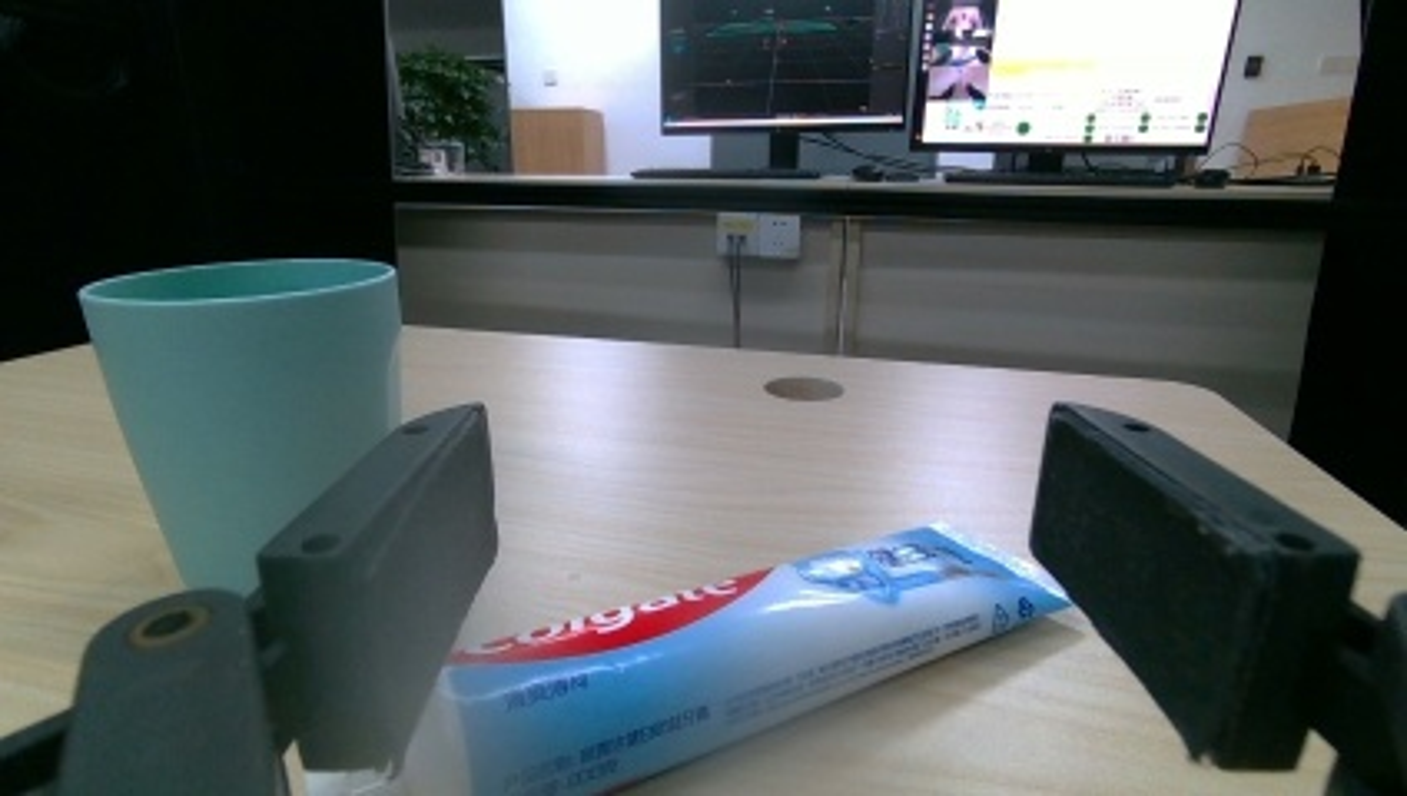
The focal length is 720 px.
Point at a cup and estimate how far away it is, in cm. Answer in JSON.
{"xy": [247, 349], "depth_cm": 19.4}
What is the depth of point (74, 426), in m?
0.39
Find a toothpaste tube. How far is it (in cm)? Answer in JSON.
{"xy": [589, 701], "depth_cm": 14.9}
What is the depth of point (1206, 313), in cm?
133.3
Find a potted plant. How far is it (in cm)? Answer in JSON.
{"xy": [446, 84], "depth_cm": 226.8}
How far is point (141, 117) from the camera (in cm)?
124.7
